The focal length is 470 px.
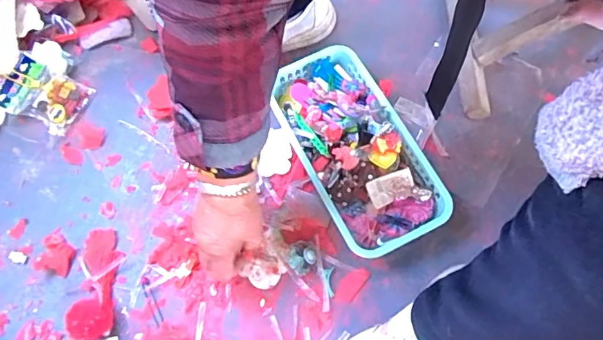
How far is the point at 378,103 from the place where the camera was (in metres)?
0.588

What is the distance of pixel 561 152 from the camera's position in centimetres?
19.7

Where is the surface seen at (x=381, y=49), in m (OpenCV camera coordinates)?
(0.113, -0.170, 0.675)

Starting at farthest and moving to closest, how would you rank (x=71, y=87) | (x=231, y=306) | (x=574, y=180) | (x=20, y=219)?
1. (x=71, y=87)
2. (x=20, y=219)
3. (x=231, y=306)
4. (x=574, y=180)

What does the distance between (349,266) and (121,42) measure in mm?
463

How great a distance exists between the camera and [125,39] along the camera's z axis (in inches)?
27.57

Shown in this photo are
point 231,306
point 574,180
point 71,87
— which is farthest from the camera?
point 71,87

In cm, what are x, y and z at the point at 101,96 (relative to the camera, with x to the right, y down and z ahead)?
(-28.2, -10.4, 66.5)

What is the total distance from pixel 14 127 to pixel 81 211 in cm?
16.8

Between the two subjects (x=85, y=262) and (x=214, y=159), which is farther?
(x=85, y=262)

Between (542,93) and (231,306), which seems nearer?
(231,306)

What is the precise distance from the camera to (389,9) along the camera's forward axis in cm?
70.8

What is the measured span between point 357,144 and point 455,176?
13.4cm

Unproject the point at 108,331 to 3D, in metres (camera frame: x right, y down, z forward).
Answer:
(-0.217, 0.181, 0.532)

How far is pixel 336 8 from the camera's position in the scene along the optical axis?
0.686m

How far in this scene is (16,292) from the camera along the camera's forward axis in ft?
1.850

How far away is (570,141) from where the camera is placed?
0.635 ft

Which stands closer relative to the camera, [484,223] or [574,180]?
[574,180]

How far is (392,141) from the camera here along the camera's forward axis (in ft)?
1.833

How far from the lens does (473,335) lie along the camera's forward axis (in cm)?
35.0

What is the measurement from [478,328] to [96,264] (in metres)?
0.438

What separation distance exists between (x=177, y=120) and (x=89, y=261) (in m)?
0.272

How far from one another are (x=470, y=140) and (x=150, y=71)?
1.475 feet
